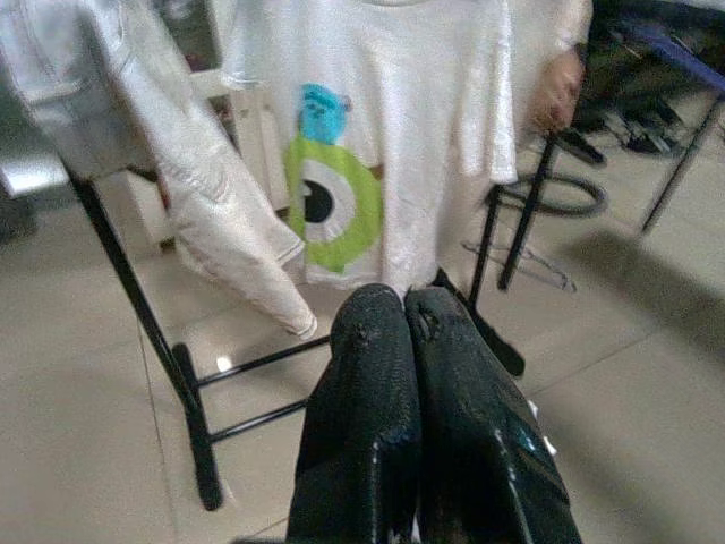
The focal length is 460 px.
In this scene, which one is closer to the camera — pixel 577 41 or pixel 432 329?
pixel 432 329

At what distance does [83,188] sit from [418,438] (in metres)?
0.60

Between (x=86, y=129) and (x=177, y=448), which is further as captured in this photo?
(x=177, y=448)

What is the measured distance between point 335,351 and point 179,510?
2.911 ft

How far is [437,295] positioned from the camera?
0.09 m

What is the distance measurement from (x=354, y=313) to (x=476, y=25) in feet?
1.86

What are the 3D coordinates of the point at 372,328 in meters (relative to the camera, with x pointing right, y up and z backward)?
(0.001, -0.009, -0.073)

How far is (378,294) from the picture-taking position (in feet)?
0.28

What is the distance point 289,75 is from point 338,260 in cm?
31.1

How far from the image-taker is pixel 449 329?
76 millimetres

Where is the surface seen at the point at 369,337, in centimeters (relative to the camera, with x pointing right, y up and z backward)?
(0.1, -1.0, -7.2)

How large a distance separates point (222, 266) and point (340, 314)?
0.46 meters

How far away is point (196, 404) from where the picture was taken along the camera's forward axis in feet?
2.98

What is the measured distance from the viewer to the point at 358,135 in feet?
2.12

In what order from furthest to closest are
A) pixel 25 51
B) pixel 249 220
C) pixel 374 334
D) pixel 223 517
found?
pixel 223 517 > pixel 249 220 > pixel 25 51 > pixel 374 334

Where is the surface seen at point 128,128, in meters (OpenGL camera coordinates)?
(-0.231, 0.139, -0.445)

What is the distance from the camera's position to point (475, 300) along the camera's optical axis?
3.488 ft

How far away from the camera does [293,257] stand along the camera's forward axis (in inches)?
27.39

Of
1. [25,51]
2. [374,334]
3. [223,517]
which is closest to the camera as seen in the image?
[374,334]

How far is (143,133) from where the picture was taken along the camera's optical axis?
0.43 metres

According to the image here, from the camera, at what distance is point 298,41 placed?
60.2 cm

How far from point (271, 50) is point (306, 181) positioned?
18.8cm

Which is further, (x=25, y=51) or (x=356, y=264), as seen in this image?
(x=356, y=264)
